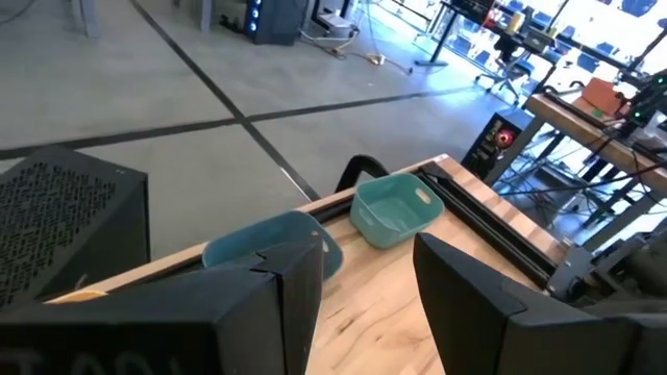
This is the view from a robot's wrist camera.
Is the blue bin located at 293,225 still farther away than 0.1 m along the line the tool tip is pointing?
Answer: yes
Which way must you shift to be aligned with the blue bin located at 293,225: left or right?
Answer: left
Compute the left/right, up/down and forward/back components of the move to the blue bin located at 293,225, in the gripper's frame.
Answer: left 0.071 m / down 0.146 m / forward 0.321 m
